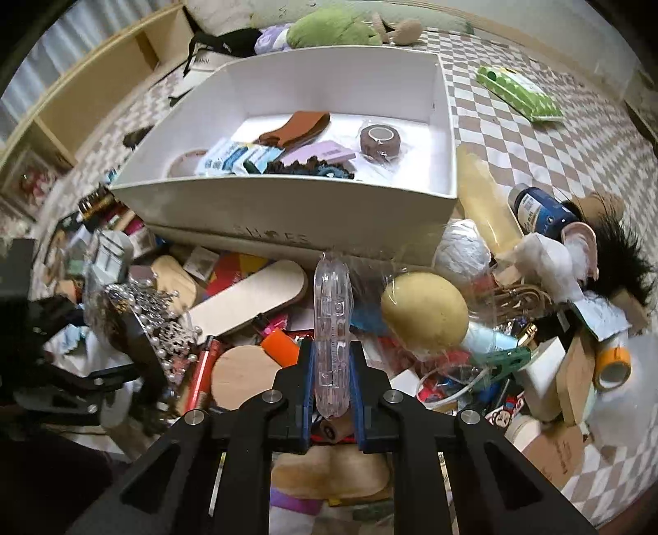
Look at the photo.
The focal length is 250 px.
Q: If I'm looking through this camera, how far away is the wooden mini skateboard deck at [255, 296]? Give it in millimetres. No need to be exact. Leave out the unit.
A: 185
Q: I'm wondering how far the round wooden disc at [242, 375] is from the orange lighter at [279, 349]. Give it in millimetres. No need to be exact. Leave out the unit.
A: 35
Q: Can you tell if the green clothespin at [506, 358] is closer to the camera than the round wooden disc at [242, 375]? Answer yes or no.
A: Yes
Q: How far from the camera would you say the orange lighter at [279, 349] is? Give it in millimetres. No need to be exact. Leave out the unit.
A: 161
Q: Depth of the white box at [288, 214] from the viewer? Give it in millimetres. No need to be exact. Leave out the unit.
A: 144
